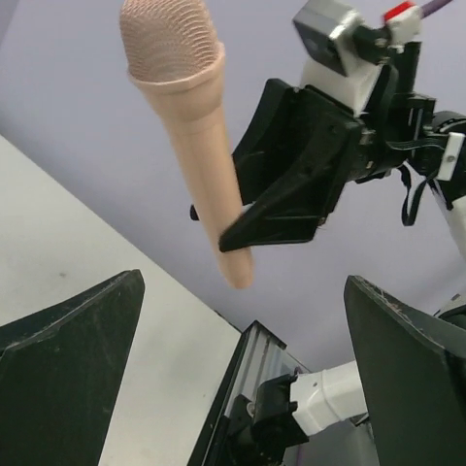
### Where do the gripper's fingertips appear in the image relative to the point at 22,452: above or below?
Above

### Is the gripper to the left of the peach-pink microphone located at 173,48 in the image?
No

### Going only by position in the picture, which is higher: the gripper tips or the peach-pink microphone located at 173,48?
The peach-pink microphone located at 173,48

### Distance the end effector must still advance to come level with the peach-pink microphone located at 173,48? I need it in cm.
10.3

